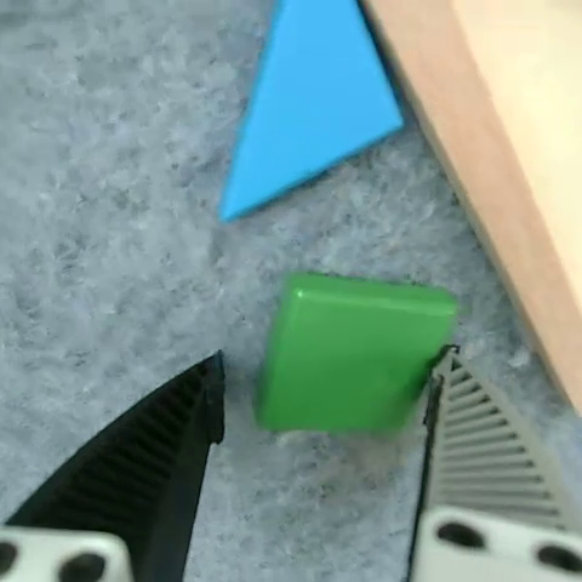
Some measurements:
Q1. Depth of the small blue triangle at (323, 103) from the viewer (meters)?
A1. The depth is 0.085 m.

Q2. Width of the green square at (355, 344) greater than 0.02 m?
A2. Yes

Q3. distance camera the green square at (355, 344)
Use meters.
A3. Close to 0.110 m.

